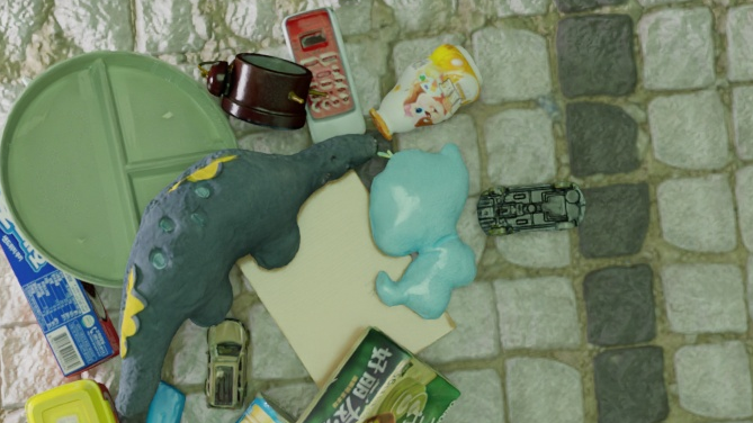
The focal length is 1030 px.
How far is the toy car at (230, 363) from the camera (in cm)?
100.9
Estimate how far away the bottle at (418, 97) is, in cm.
99.9
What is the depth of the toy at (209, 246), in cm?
94.7
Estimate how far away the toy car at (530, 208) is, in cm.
101.3
